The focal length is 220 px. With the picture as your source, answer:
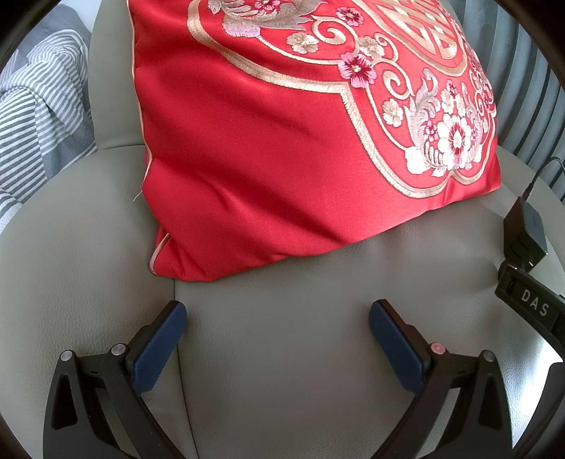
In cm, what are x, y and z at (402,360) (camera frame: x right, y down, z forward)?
(4.6, 4.4, 6.2)

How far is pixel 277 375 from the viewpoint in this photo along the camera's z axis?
9.1cm

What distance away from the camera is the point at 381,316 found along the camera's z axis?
0.087 m

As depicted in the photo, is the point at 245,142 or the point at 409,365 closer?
the point at 409,365

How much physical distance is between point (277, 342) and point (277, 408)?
3.5cm

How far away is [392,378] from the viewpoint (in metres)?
0.078

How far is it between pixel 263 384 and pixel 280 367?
0.040 ft

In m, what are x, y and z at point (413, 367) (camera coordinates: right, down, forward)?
(0.045, 0.042, 0.053)

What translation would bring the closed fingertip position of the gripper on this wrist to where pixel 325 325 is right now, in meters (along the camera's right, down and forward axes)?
(0.023, 0.007, -0.029)

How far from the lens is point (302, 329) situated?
0.102 m

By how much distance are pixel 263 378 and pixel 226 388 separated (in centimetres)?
2.0

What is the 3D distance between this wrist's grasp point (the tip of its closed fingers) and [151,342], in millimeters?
79

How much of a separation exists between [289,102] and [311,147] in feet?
0.068

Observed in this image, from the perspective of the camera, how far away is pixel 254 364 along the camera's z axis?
0.095 meters

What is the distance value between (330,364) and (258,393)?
38 millimetres

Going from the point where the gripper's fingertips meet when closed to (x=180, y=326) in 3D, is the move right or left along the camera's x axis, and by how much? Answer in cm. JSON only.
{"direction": "left", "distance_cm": 5.3}

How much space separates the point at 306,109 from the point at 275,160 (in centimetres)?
2.4

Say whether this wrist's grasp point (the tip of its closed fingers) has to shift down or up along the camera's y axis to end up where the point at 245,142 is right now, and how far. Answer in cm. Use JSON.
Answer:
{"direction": "up", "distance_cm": 7.4}

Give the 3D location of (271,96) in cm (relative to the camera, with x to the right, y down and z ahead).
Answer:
(-0.3, -5.4, 6.8)

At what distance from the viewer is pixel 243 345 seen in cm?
10.1

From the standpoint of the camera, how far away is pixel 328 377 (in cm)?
8.6

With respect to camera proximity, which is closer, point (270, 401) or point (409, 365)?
point (409, 365)

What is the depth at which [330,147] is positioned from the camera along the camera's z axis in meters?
0.081

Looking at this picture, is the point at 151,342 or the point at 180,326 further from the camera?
the point at 180,326

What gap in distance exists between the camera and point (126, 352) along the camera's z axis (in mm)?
61
